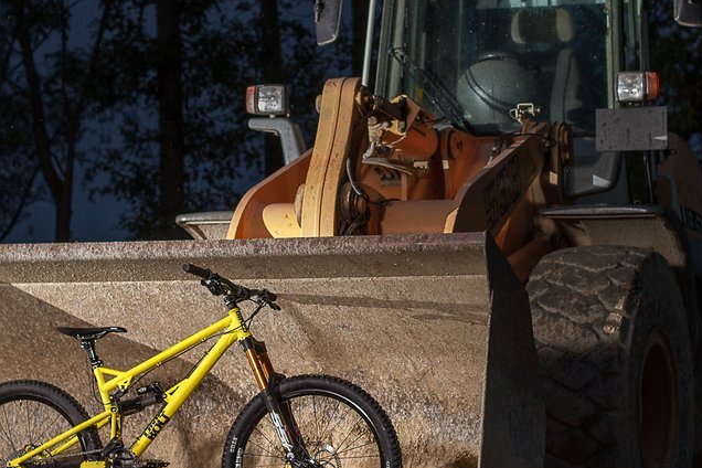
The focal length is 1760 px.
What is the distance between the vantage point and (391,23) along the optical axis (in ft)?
27.9

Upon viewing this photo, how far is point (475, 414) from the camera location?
6.99 meters

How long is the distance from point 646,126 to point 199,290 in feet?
6.54

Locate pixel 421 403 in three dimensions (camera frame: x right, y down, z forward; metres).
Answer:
(0.28, 0.68, 7.06)

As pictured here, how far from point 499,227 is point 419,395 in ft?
2.44

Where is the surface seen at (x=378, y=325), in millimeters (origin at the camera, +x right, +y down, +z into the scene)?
(105, 352, 6824)

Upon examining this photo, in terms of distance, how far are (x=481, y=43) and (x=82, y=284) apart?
2387mm

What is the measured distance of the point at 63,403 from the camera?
6.67 meters

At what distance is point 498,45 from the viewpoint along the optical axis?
8.22m

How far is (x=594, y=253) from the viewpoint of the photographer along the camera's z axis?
6.72m

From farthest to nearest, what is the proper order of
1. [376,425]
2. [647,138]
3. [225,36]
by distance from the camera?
1. [225,36]
2. [647,138]
3. [376,425]

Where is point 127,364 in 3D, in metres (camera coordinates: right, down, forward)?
(-0.91, 0.53, 7.18)

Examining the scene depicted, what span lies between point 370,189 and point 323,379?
1.05 m

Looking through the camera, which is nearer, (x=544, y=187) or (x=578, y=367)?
(x=578, y=367)

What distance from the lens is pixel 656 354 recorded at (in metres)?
6.90

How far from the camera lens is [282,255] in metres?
6.27

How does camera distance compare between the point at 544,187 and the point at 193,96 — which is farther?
the point at 193,96

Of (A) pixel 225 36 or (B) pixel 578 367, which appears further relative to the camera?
(A) pixel 225 36

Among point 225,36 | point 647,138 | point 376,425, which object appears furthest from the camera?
point 225,36

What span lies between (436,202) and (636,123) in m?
1.01

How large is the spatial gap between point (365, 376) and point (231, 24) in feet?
66.9

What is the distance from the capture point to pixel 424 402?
706 centimetres

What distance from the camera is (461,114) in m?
8.05
